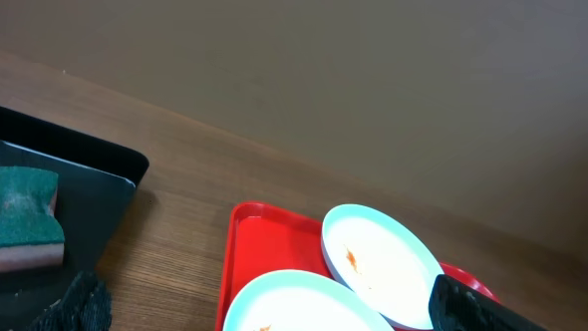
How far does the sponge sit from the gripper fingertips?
22.4 centimeters
